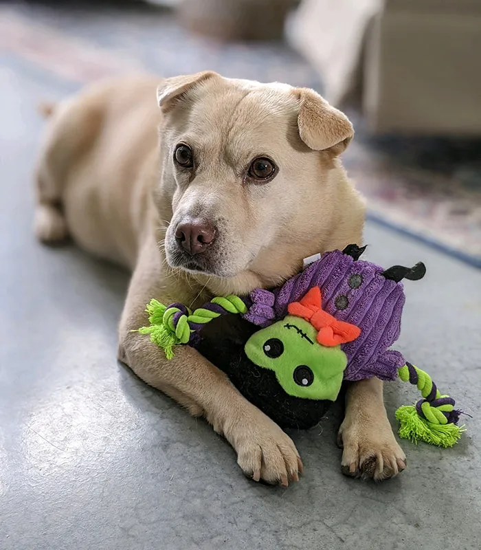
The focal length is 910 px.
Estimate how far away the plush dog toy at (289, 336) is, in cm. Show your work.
Opposite edges: (147, 306), (464, 430)
Actual size ≈ 28.3 cm
Size in the image = √((464 - 147)² + (430 - 306)²) = 340 px
Distance = focal length × actual size / size in the image = 910 × 28.3 / 340 = 75.7 cm
